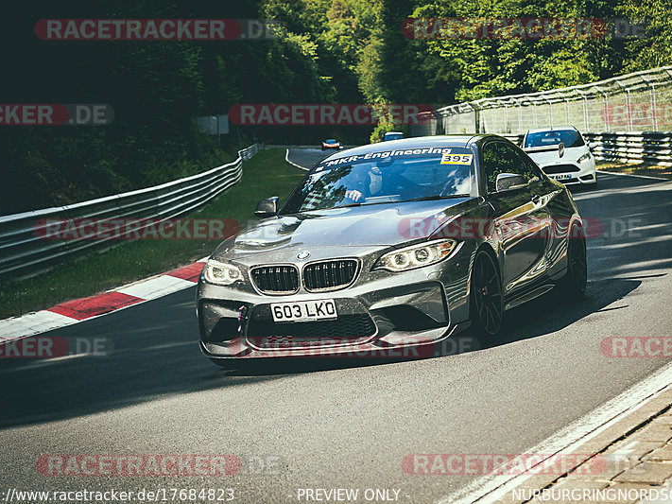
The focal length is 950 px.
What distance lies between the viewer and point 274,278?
651 centimetres

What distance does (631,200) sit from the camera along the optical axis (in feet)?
60.5

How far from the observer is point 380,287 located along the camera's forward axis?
629cm

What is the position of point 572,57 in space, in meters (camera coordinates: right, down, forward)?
(16.97, -13.98, 68.09)

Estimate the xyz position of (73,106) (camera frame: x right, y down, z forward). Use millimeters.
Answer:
(-8731, -4837, 31729)

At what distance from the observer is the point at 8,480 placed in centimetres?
482

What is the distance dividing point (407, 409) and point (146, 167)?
28.5 metres

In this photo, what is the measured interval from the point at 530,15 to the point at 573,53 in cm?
699

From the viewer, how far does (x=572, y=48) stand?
65.7m

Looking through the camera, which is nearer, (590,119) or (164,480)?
(164,480)

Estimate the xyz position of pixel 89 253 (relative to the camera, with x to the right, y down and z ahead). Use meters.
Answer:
(-4.14, 0.03, 16.04)

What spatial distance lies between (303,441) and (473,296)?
2107 millimetres

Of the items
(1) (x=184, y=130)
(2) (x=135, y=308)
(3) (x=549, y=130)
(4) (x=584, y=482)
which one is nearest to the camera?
(4) (x=584, y=482)

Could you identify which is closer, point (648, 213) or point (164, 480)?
point (164, 480)

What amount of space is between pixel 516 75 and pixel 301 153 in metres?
18.2

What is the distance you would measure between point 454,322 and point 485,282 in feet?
2.05

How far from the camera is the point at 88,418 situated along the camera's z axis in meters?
6.02

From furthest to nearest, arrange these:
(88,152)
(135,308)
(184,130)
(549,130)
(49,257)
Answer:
1. (184,130)
2. (88,152)
3. (549,130)
4. (49,257)
5. (135,308)

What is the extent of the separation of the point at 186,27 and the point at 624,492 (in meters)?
48.5

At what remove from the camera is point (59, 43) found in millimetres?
31673

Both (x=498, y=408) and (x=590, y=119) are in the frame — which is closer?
(x=498, y=408)

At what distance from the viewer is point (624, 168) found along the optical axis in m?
29.6

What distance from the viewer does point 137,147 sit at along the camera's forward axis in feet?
114
